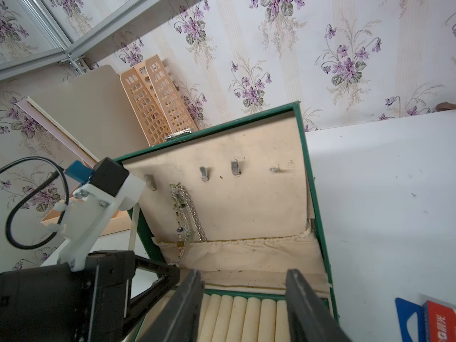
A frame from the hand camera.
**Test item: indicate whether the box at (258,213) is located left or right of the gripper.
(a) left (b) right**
(b)

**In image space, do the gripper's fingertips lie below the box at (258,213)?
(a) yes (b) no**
(a)

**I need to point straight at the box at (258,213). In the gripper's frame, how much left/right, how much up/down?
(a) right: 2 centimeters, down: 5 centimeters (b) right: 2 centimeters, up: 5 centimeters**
(a)

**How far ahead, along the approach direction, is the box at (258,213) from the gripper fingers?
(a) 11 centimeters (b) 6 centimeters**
(a)

